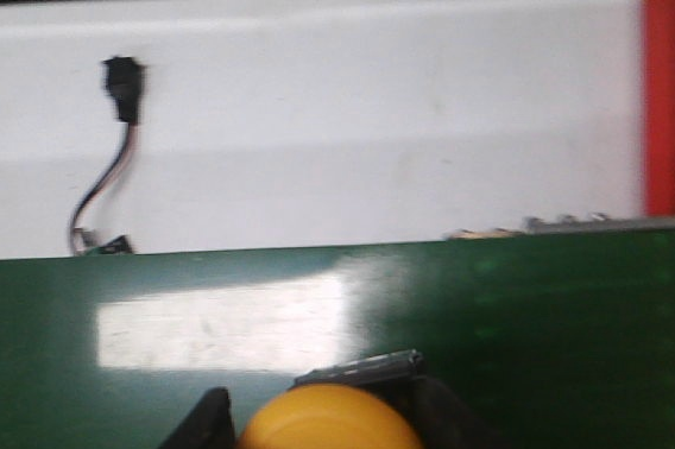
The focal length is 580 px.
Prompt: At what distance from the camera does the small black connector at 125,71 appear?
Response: Approx. 356 millimetres

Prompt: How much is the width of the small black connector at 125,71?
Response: Approx. 20 millimetres

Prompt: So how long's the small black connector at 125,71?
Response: Approx. 37 millimetres

